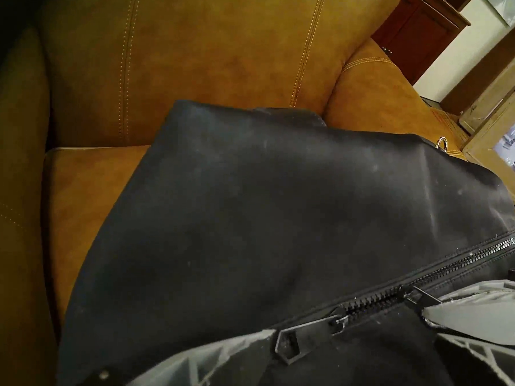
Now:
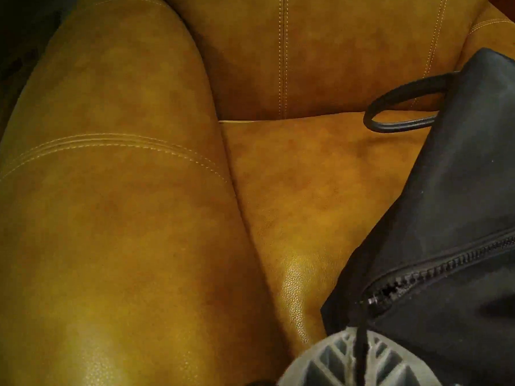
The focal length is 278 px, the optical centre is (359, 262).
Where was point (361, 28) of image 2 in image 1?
[214, 55]
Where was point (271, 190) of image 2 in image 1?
[85, 231]
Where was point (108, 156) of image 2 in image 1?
out of view
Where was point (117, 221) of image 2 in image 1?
out of view
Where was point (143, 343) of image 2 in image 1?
out of view
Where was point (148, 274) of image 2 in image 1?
out of view
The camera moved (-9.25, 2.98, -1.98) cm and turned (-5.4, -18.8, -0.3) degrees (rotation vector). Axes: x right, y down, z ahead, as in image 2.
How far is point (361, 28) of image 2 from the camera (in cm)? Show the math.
In image 1: (214, 55)
Lens distortion: too large to triangulate
Estimated depth ~ 39.3 cm
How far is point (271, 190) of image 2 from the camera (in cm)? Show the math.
In image 1: (85, 231)
Lens distortion: too large to triangulate
Estimated depth ~ 35.8 cm
